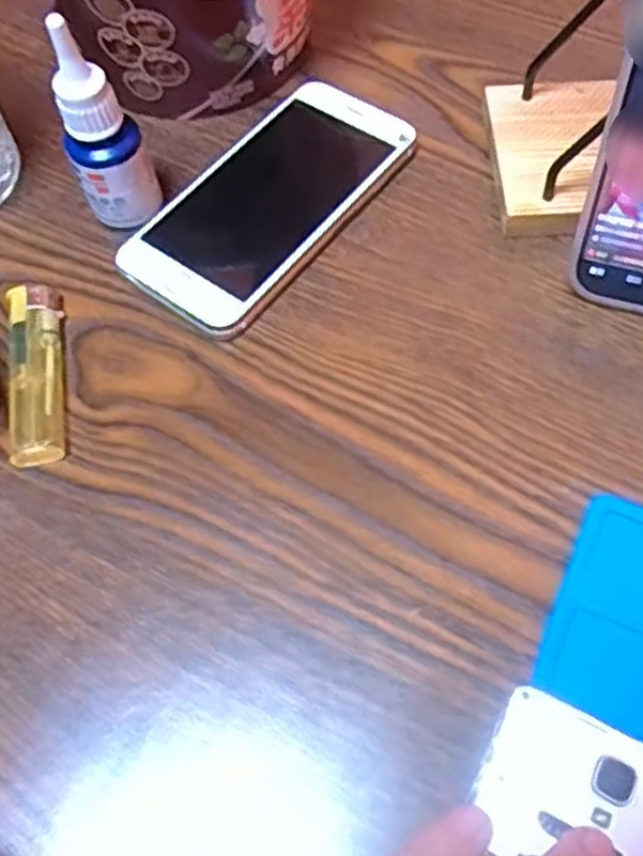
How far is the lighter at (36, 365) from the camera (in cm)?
32.3
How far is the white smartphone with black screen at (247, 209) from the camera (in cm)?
36.5
